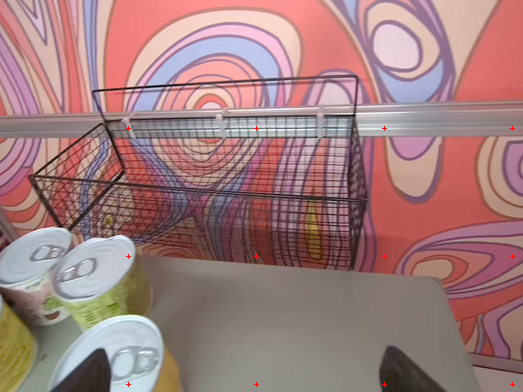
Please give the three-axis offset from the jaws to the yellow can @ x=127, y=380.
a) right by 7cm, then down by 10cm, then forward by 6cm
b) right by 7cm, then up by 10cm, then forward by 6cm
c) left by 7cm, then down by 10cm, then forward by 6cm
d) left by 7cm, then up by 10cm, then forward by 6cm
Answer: c
